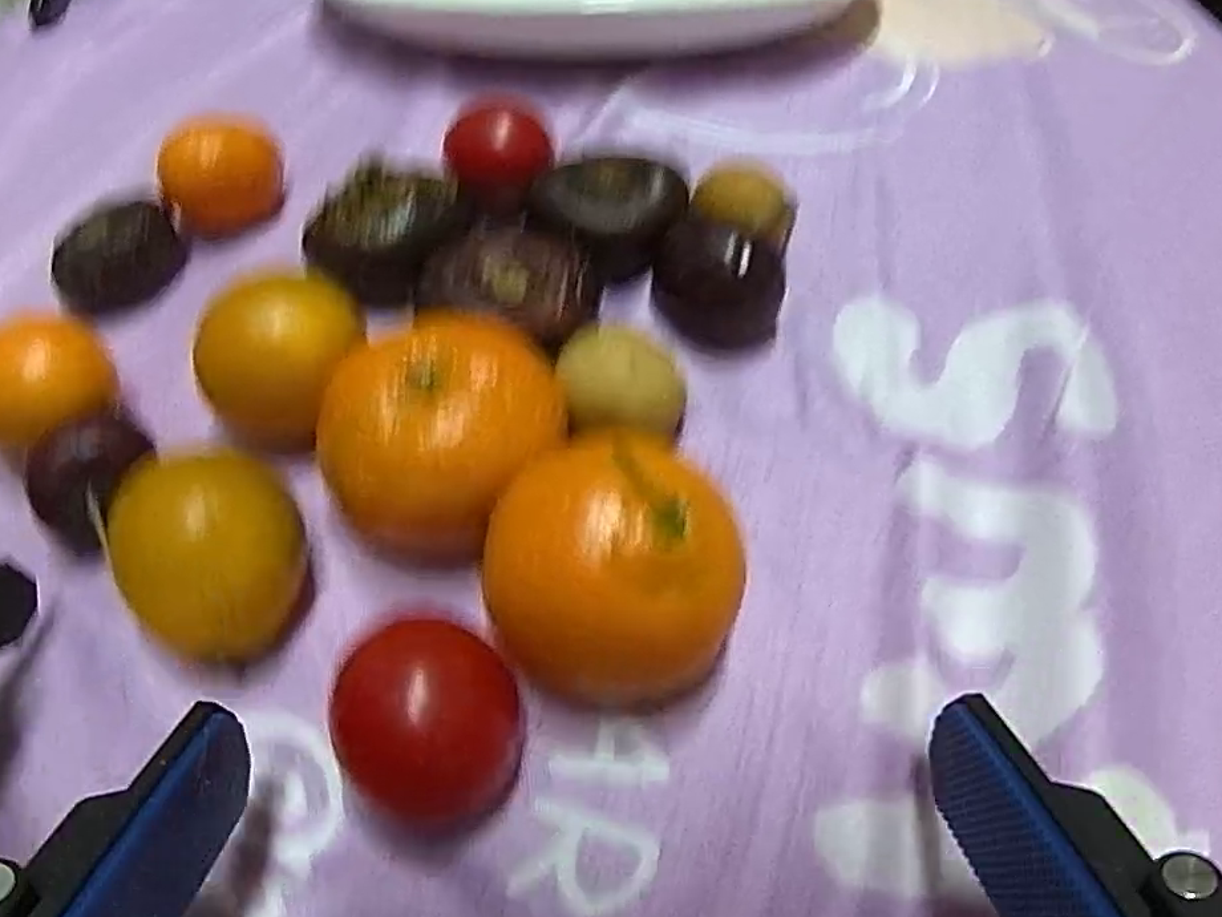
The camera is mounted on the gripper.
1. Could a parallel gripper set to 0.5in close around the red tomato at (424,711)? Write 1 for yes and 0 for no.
0
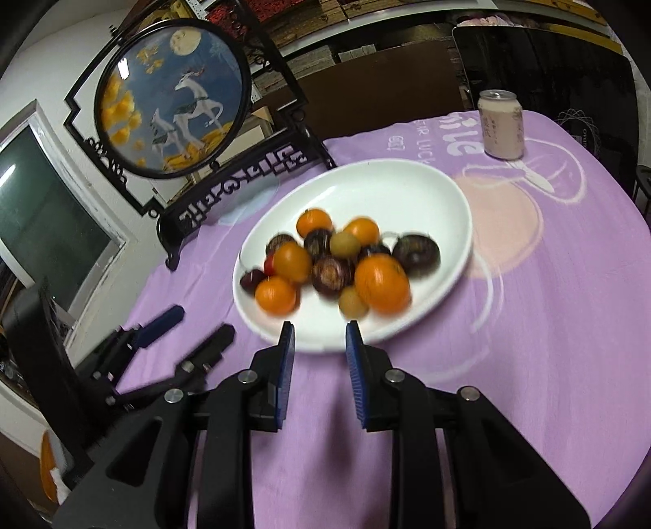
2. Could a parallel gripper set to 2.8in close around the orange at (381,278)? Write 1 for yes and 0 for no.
1
